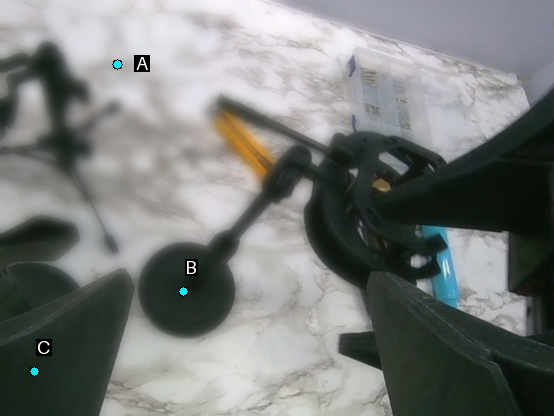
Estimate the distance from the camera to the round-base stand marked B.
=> 0.454 meters.
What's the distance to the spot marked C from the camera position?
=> 0.084 meters.
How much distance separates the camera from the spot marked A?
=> 0.557 meters.
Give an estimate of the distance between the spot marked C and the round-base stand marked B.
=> 0.378 meters.
